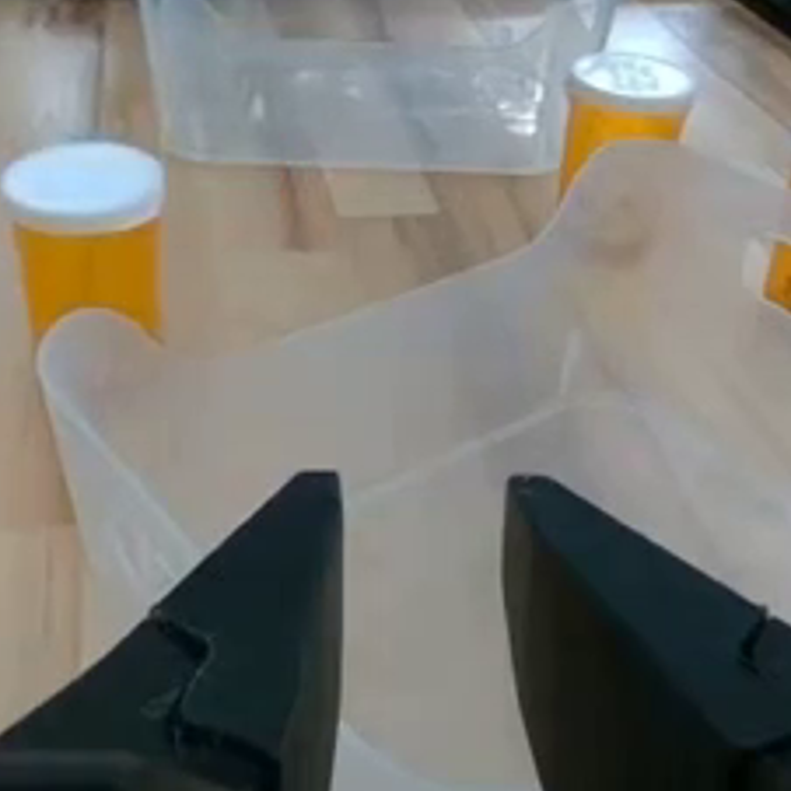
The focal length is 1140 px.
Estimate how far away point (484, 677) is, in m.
0.264
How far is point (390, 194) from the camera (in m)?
0.475
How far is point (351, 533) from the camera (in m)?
0.303
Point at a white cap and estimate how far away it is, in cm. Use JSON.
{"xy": [82, 190], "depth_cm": 31.8}
